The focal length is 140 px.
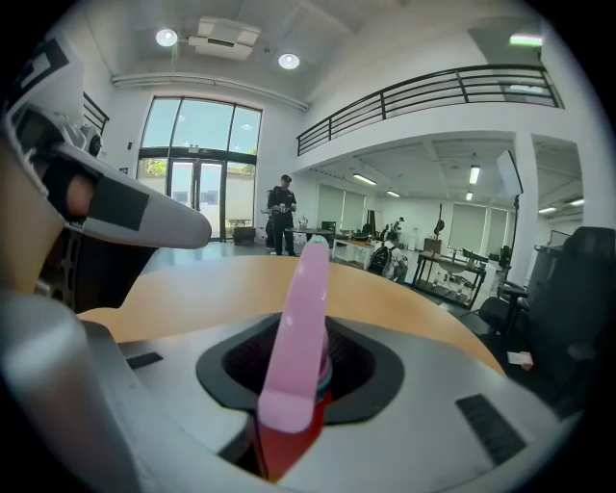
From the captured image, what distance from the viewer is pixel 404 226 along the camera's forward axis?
16.715 ft

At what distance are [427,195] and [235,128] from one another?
6518 mm

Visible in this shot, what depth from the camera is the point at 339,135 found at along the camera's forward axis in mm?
2533

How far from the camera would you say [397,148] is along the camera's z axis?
6.597 ft

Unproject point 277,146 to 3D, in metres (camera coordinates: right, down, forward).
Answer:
(-0.777, -2.655, 3.403)

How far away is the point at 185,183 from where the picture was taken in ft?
8.729

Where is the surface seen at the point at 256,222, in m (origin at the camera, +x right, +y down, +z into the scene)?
(-1.307, -0.602, 3.633)

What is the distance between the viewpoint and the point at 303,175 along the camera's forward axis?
4002 mm

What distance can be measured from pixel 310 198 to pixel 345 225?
5.922 feet

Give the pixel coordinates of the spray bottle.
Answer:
(296, 332)

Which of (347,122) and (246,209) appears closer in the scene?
(347,122)

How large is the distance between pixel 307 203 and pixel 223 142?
2.817m

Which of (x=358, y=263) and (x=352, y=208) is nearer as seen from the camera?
(x=358, y=263)

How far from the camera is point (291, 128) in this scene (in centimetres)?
342.6

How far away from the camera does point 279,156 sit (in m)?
3.502

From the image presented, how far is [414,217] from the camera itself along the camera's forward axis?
475.9cm

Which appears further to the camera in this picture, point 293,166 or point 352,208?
point 352,208

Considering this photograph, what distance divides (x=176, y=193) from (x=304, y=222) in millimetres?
3169
